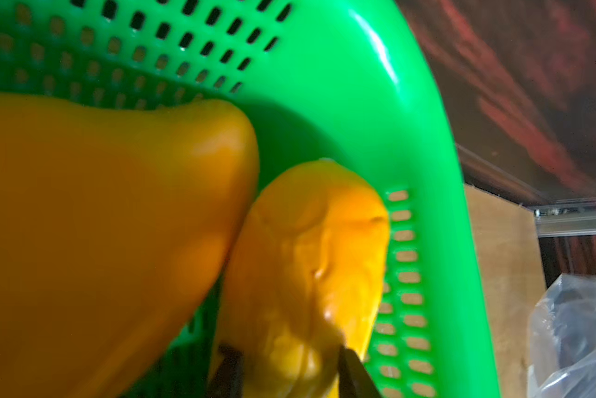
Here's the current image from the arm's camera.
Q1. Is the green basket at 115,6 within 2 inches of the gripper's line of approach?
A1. No

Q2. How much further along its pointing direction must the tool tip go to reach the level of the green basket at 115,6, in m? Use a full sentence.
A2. Counting only the direction the gripper points, the green basket at 115,6 is ahead of the jaw tips by 0.033 meters.

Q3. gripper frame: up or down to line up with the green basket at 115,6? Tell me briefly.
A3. It's up in the gripper's frame.

